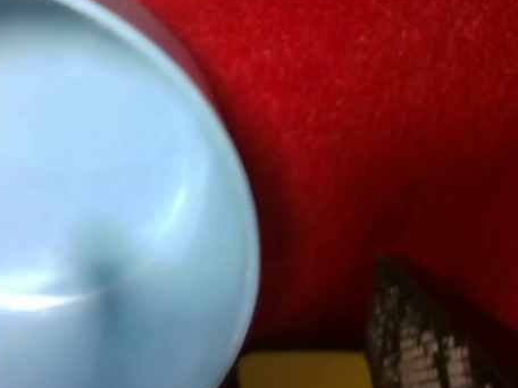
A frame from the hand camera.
gripper tip distance to the bowl at (17, 153) - 3 inches
